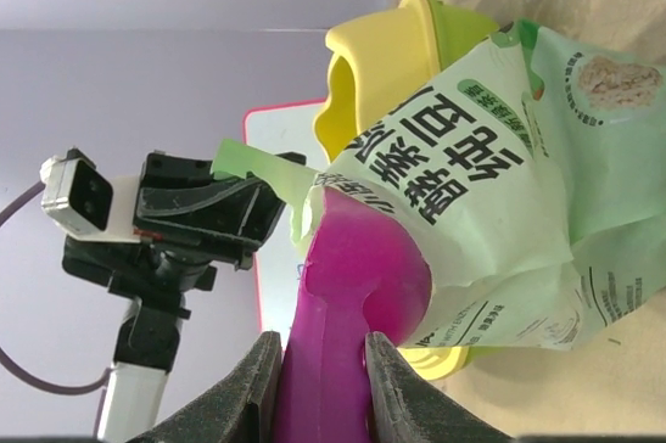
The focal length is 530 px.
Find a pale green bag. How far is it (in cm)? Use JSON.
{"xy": [572, 168], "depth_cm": 26.4}
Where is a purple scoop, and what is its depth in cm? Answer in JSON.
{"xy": [364, 287], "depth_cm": 16.6}
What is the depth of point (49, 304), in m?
0.95
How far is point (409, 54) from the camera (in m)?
0.45
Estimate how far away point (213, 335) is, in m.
0.99
